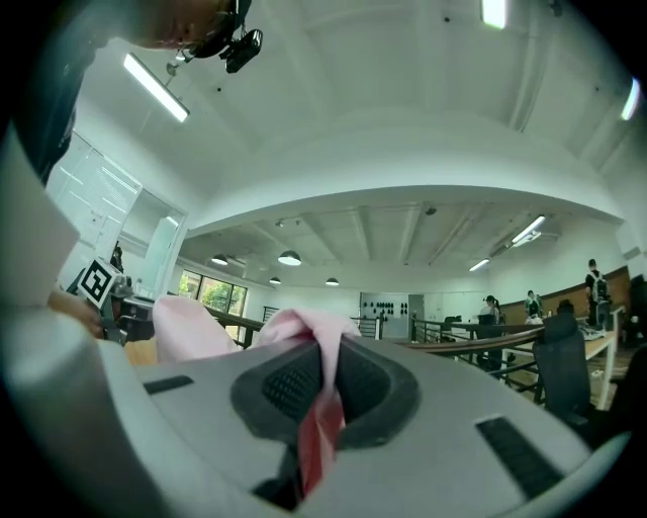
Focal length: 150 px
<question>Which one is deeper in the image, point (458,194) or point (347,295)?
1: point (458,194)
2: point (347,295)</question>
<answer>2</answer>
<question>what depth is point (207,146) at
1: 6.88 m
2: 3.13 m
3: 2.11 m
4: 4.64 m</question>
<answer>3</answer>
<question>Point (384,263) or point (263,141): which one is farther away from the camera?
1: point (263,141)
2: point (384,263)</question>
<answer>2</answer>
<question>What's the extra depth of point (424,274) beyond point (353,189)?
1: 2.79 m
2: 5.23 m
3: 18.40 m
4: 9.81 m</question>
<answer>2</answer>
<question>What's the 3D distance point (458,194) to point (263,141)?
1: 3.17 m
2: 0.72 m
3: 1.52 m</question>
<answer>1</answer>
